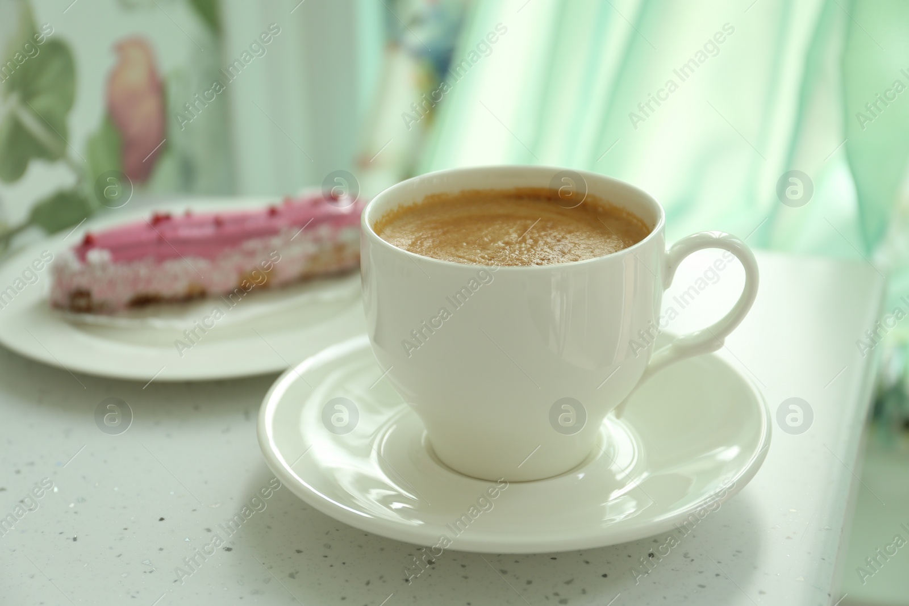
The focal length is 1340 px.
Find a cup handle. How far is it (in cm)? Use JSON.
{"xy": [719, 326], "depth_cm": 39.8}
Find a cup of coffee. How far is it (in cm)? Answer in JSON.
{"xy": [522, 307], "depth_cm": 36.3}
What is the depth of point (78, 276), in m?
0.52
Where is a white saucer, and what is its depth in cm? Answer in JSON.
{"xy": [531, 517], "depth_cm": 37.0}
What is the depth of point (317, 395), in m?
0.43
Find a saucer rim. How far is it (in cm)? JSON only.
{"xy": [489, 537], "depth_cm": 35.3}
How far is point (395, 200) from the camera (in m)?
0.41
